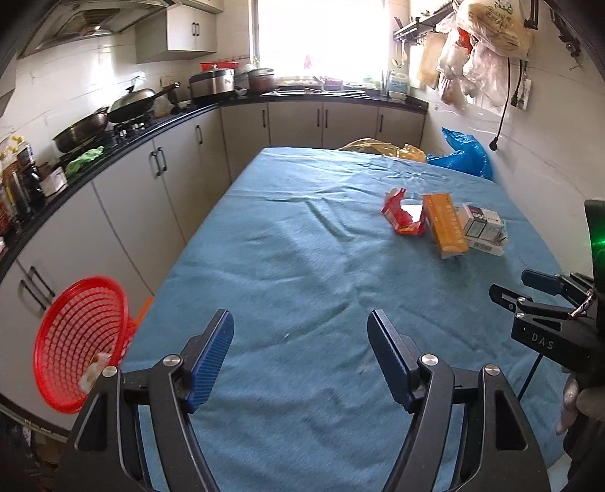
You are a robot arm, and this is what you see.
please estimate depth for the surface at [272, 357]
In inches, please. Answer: ~7.3in
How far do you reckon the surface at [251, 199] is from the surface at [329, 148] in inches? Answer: ~50.8in
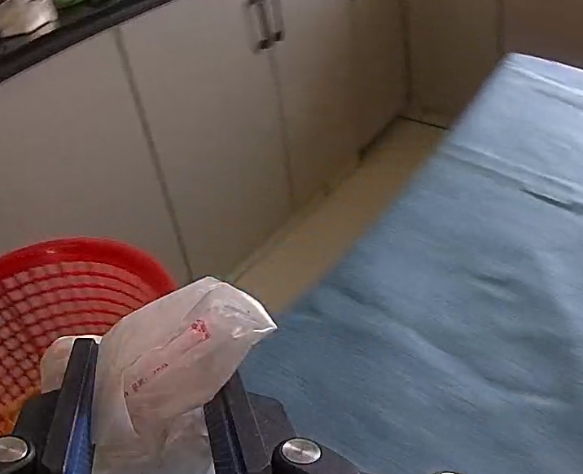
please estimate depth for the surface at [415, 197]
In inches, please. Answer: ~13.7in
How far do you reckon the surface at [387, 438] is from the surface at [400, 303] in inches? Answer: ~3.2in
